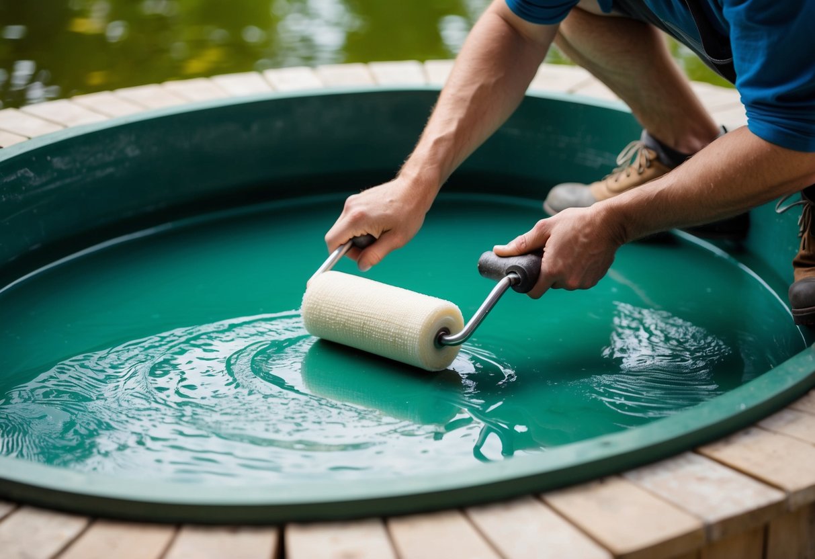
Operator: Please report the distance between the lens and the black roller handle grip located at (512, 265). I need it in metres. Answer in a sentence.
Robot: In camera coordinates, the black roller handle grip located at (512, 265) has a depth of 1.78 m.
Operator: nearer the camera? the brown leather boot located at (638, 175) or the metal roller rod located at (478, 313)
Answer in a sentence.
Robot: Of the two, the brown leather boot located at (638, 175) and the metal roller rod located at (478, 313), the one nearest the camera is the metal roller rod.
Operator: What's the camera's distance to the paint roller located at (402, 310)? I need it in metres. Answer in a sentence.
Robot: The paint roller located at (402, 310) appears at a camera distance of 1.78 m.
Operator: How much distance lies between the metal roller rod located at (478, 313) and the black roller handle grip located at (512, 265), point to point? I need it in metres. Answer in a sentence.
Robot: As the crow flies, the metal roller rod located at (478, 313) to the black roller handle grip located at (512, 265) is 0.07 m.
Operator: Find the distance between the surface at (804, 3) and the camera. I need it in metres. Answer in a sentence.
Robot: The surface at (804, 3) is at a depth of 1.64 m.
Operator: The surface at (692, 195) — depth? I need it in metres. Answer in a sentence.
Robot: Along the camera's viewing axis, the surface at (692, 195) is 1.75 m out.
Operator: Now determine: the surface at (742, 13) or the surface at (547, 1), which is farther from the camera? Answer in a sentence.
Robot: Comparing how far the surface at (742, 13) and the surface at (547, 1) are from the camera, the farther is the surface at (547, 1).
